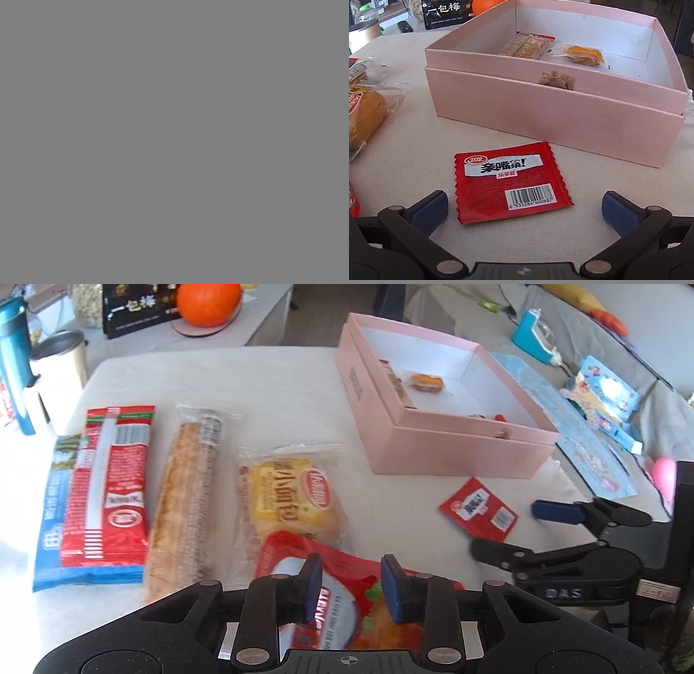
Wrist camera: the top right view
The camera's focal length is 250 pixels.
<question>the depth at the bun packet at column 356, row 115? Answer in a sentence.</question>
<answer>It's 0.186 metres away.</answer>
<question>What depth would a depth sensor at the camera report for the pink box at column 555, row 115? Answer in a sentence.</question>
<answer>It's about 0.182 metres away.</answer>
<question>Along the viewing direction, how far away is point column 360, row 172? Tell me briefly.</question>
<answer>0.176 metres from the camera.</answer>
<question>How much distance lies between the pink box at column 555, row 115 and the small red sachet at column 512, row 181, point to point? Tell me briefly.</question>
<answer>Somewhere around 0.056 metres.</answer>
<question>I'd like to know the distance between the table at column 588, row 163 and the bun packet at column 356, row 115. Tell me briefly.</question>
<answer>Approximately 0.199 metres.</answer>
<question>What depth does the camera see the table at column 588, row 163 at? Tell me briefly.</question>
<answer>Close to 0.182 metres.</answer>
